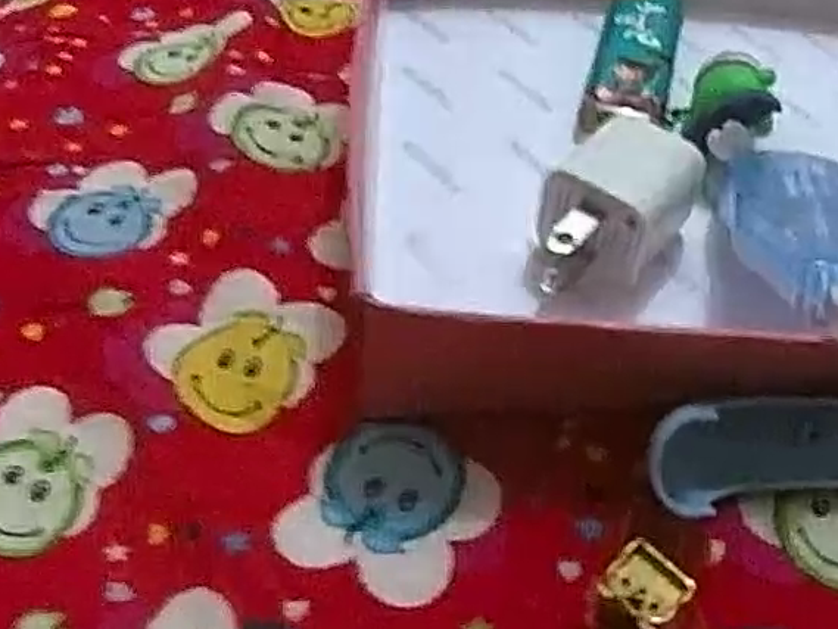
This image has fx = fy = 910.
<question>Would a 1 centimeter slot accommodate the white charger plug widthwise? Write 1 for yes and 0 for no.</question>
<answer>0</answer>
